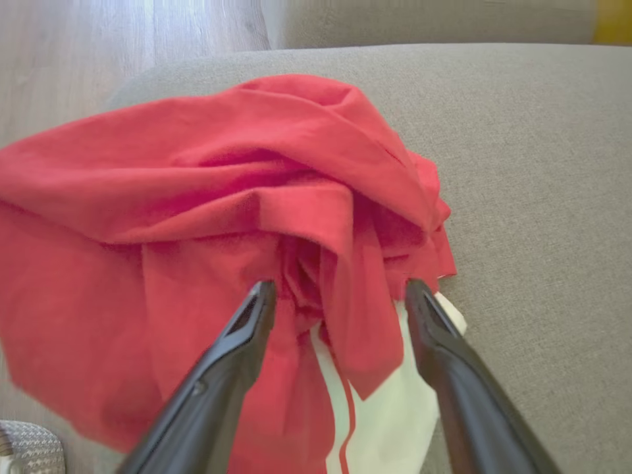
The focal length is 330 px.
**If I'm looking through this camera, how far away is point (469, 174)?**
31cm

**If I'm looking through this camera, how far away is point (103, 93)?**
76cm

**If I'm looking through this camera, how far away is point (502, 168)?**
32cm

